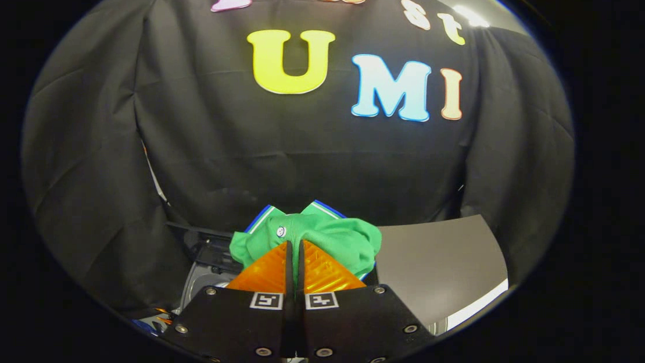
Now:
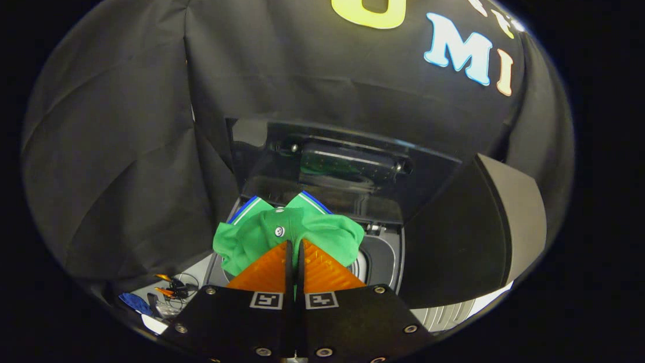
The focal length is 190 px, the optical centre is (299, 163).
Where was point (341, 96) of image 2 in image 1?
[277, 167]
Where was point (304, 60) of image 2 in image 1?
[238, 141]
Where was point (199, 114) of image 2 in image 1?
[165, 192]
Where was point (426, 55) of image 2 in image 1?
[354, 109]
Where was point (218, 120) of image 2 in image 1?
[180, 196]
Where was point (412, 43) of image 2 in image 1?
[338, 99]
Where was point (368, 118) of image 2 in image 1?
[307, 182]
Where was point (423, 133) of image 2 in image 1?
[365, 184]
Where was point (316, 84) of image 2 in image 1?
[253, 160]
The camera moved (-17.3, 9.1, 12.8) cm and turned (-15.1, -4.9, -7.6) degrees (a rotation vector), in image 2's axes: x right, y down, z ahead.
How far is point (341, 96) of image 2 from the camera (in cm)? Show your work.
Same point in image 1: (277, 167)
Lens distortion: too large to triangulate
Depth by eye ≈ 66.7 cm
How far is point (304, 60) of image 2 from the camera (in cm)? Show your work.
Same point in image 1: (238, 141)
Lens distortion: too large to triangulate
Depth by eye ≈ 57.3 cm
